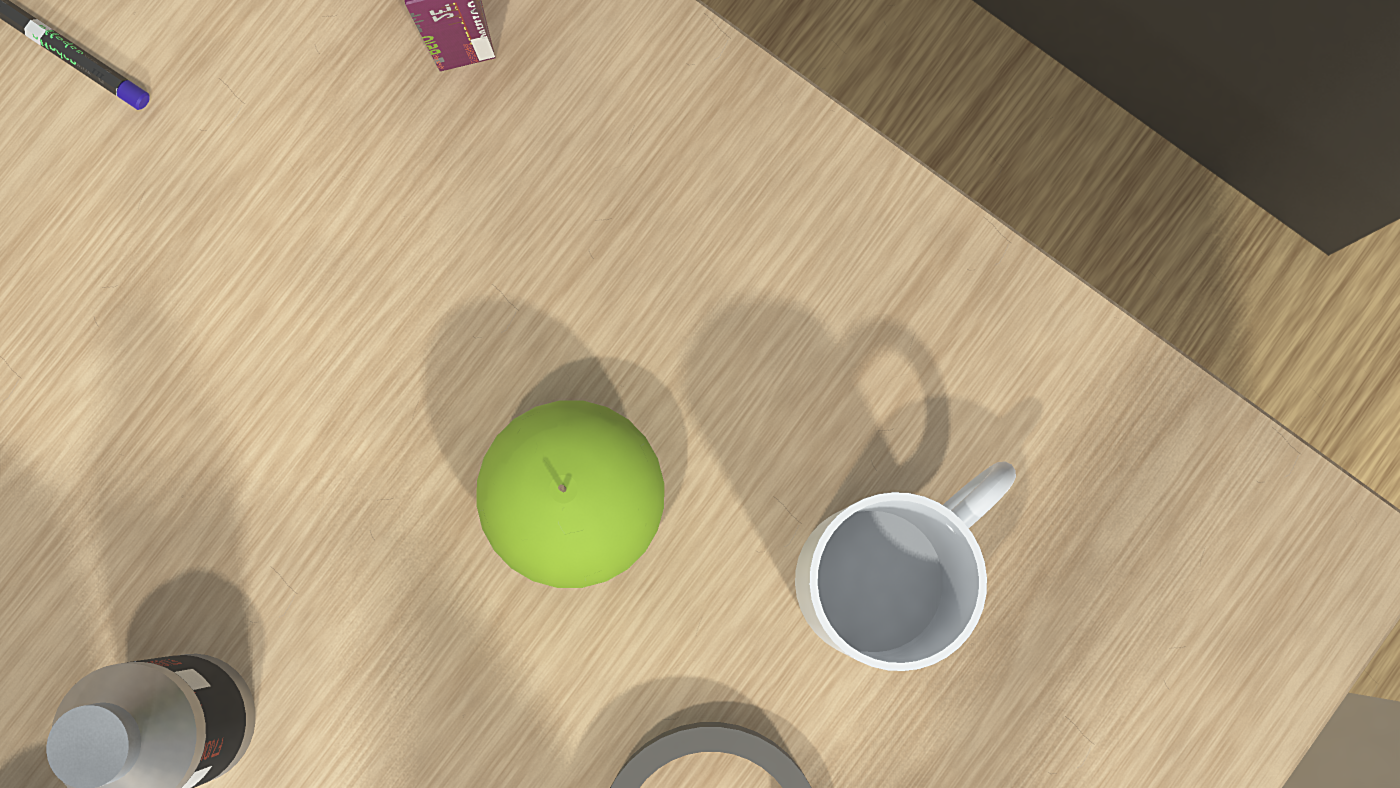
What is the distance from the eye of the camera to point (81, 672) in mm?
691

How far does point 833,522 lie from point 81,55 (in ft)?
1.33

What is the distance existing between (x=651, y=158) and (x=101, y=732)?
33.7cm

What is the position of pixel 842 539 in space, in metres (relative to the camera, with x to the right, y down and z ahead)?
(0.063, 0.064, 0.693)

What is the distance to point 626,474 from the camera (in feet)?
2.08

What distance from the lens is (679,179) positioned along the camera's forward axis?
28.23 inches

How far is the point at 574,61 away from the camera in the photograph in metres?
0.72

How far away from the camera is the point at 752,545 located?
2.287 ft

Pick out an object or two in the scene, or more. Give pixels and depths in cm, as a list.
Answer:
- mug (899,574): 69.2 cm

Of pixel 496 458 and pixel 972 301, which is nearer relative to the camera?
pixel 496 458

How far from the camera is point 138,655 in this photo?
2.270 feet

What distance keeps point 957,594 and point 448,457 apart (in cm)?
23.2

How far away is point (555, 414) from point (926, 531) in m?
0.17

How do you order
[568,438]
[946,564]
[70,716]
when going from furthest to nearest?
[946,564], [568,438], [70,716]

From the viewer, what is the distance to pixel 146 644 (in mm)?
692

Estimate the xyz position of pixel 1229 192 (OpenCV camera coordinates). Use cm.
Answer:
(46.5, -17.7, 137.8)

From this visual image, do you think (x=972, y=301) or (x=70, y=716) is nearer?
(x=70, y=716)

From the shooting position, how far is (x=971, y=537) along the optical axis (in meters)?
0.60
